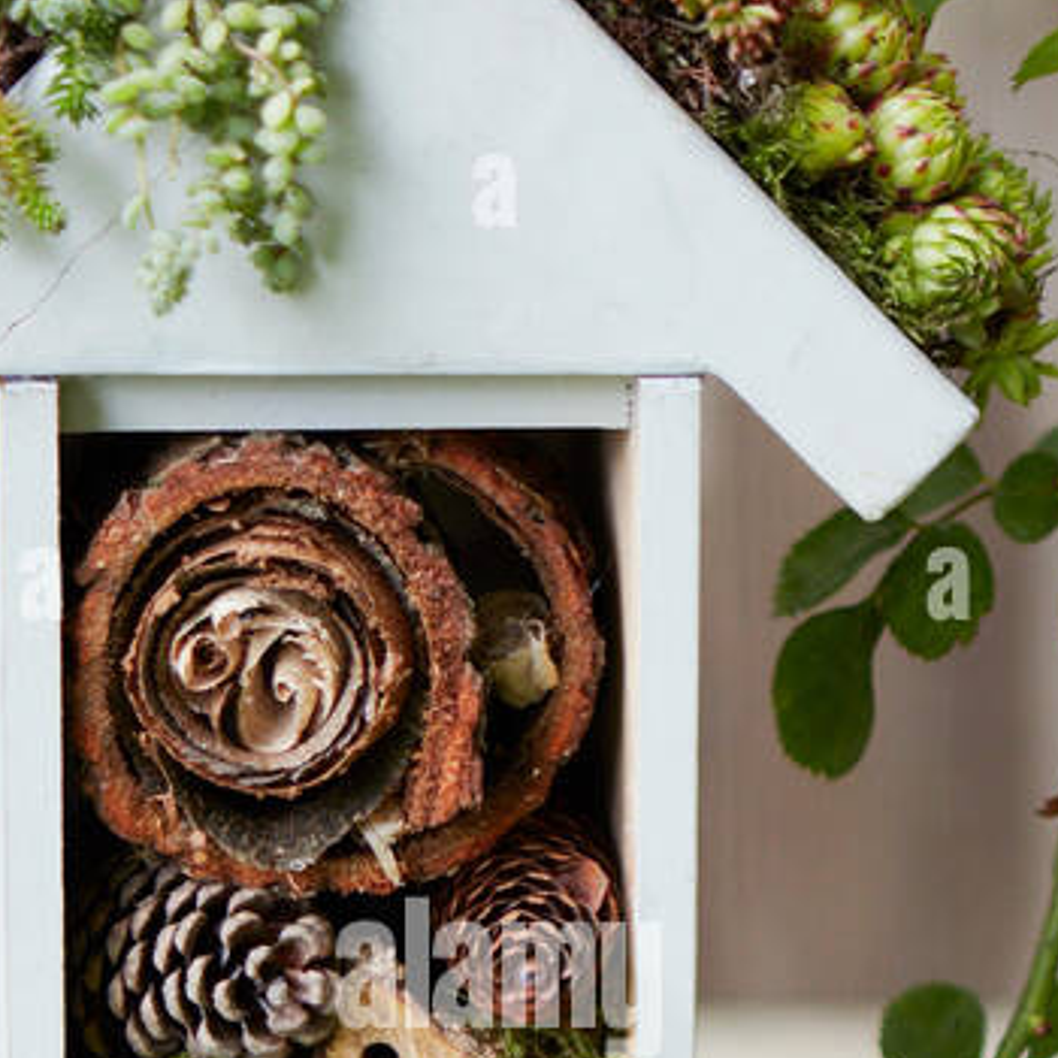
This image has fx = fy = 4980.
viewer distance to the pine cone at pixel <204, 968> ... 81.6 cm
